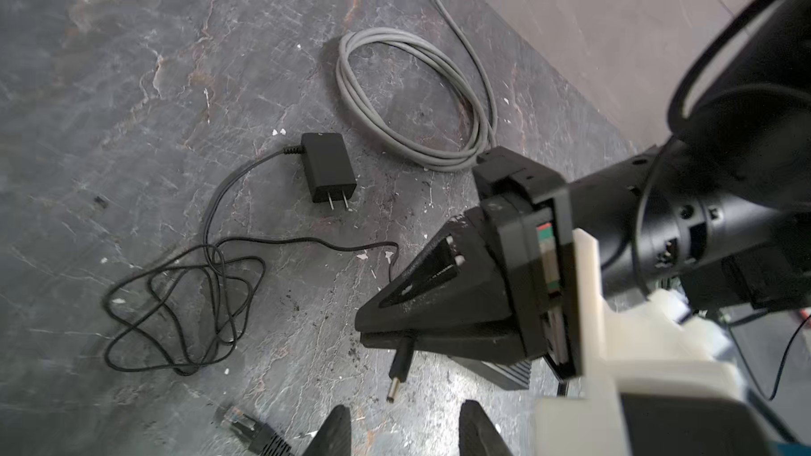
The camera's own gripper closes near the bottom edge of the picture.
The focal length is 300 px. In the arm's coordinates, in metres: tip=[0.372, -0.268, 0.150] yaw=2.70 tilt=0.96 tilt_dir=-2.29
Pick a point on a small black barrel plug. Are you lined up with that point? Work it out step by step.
Small black barrel plug: pixel (398, 370)
Going straight down, the gripper lands at: (329, 415)
Error right in the image ≈ 0.009 m
Error up in the image ≈ 0.019 m
Image right, in the arm's axes = (cos(yaw), sin(yaw)) = (cos(2.70), sin(2.70)) = (-0.904, 0.427)
Image up, in the arm's axes = (-sin(yaw), cos(yaw)) = (-0.427, -0.904)
Move = error right · image right + error up · image up = 0.009 · (-0.904, 0.427) + 0.019 · (-0.427, -0.904) = (-0.016, -0.013) m
New position = tip + move = (0.372, -0.268) + (-0.016, -0.013) = (0.356, -0.281) m
Distance to move = √((-0.016)² + (-0.013)²) = 0.021 m
Lined up (within 0.02 m)? 0.021 ≥ 0.02, so no
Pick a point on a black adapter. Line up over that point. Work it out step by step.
Black adapter: pixel (328, 166)
Going straight down, the gripper lands at: (329, 415)
Error right in the image ≈ -0.023 m
Error up in the image ≈ 0.174 m
Image right, in the arm's axes = (cos(yaw), sin(yaw)) = (cos(2.70), sin(2.70)) = (-0.904, 0.427)
Image up, in the arm's axes = (-sin(yaw), cos(yaw)) = (-0.427, -0.904)
Move = error right · image right + error up · image up = -0.023 · (-0.904, 0.427) + 0.174 · (-0.427, -0.904) = (-0.054, -0.167) m
New position = tip + move = (0.372, -0.268) + (-0.054, -0.167) = (0.318, -0.435) m
Distance to move = √((-0.054)² + (-0.167)²) = 0.176 m
Lined up to begin with (within 0.02 m)? 0.176 ≥ 0.02, so no
